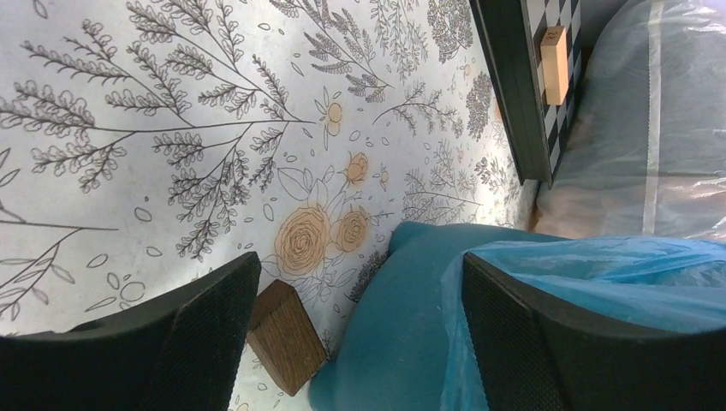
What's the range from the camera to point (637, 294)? 144 mm
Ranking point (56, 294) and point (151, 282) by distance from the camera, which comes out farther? Point (151, 282)
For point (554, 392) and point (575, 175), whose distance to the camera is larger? Point (575, 175)
